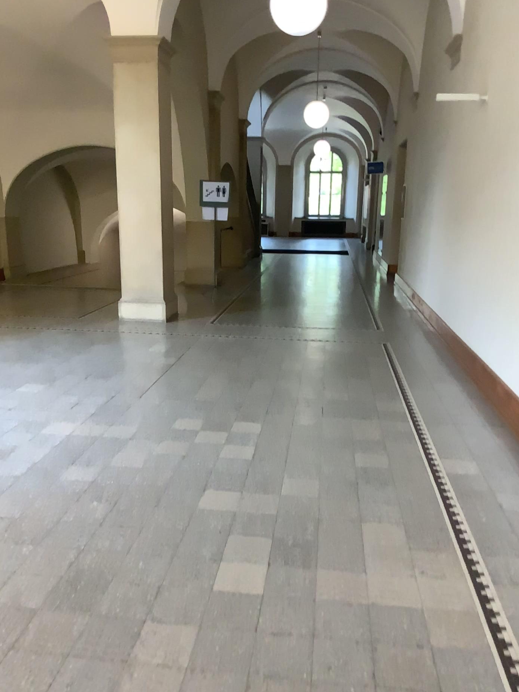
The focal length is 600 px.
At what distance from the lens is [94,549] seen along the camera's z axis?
259 centimetres

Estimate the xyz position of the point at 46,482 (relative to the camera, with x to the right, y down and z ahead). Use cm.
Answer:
(-113, 73, 320)

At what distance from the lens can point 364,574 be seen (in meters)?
2.47

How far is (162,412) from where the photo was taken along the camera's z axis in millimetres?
4281

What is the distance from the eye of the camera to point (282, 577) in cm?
243

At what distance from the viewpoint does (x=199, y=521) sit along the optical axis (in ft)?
9.30

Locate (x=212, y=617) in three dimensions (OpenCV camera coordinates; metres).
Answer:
(-0.17, 0.99, 2.19)

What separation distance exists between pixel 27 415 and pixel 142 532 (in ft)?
6.09

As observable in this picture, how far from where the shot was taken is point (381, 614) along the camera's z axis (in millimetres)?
2224

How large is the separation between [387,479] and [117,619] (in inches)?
67.2

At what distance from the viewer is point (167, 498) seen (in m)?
3.03

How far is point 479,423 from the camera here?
4.24 metres

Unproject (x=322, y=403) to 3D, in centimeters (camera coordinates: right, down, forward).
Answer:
(48, 44, 457)

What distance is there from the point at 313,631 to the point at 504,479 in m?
1.74

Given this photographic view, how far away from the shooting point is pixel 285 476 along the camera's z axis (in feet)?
10.9

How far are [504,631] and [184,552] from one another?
4.21 feet

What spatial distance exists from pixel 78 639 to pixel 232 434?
1.96 m

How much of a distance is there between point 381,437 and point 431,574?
59.6 inches
